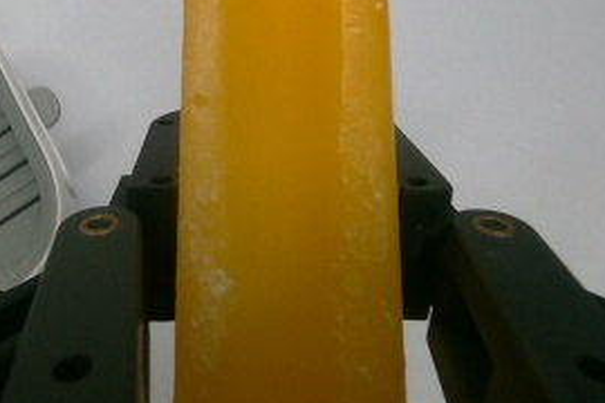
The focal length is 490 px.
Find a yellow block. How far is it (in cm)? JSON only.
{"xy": [287, 330], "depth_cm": 7.0}
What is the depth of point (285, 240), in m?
0.07
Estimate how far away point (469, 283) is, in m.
0.07
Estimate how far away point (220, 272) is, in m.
0.07
